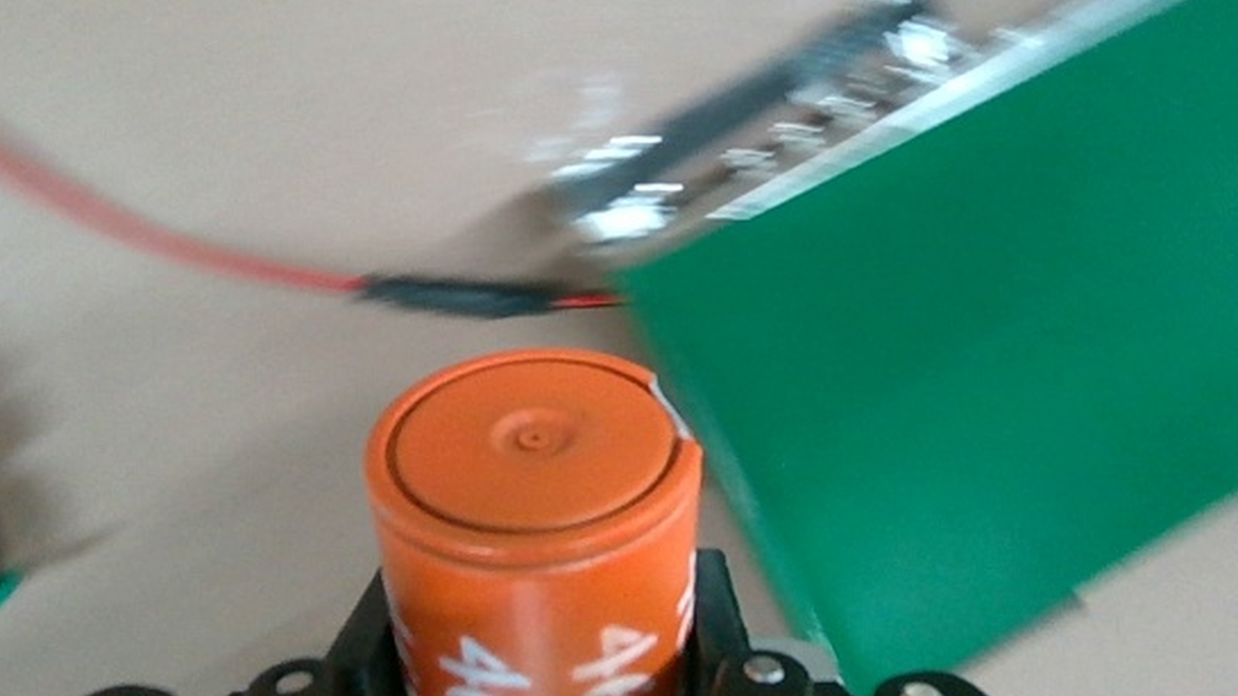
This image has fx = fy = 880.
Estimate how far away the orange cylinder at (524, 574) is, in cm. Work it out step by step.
Physical size ≈ 4.1 cm
Edges: (384, 574), (692, 574)
Size in pixels = 692 - 384 = 308 px
Distance = focal length × physical size / size in pixels = 880 × 4.1 / 308 = 11.7 cm
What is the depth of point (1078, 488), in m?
0.243
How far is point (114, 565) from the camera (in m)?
0.269
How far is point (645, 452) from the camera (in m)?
0.116
